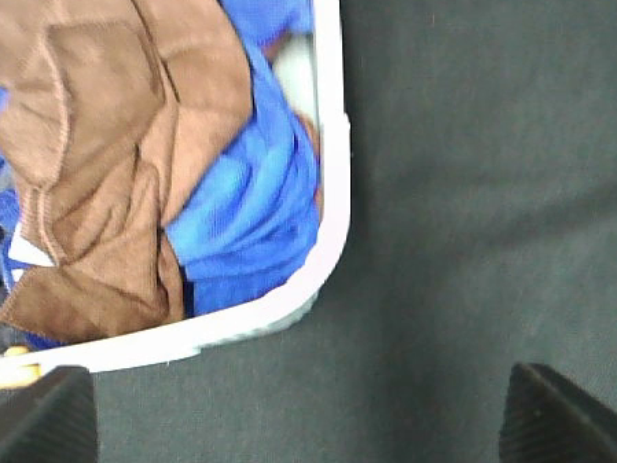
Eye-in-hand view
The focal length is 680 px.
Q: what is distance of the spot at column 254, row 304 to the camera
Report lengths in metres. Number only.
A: 0.244
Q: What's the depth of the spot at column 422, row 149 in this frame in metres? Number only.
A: 0.457
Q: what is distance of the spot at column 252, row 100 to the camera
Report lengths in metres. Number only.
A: 0.399
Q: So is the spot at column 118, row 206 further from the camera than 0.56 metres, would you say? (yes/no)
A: no
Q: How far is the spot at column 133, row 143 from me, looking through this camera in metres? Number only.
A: 0.368
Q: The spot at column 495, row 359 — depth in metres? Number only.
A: 0.423
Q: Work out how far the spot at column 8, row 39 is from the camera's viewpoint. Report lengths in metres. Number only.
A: 0.401
